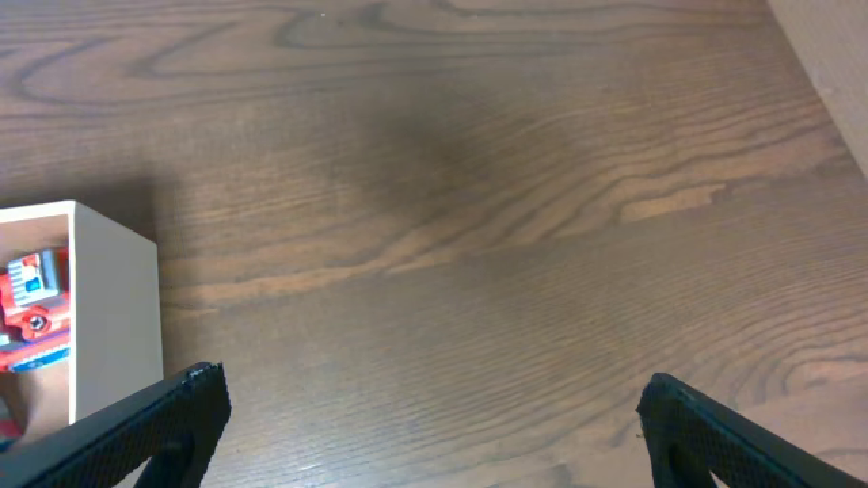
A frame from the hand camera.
The distance separating the toy at 34,282 from the fingertips is 30.2 centimeters.
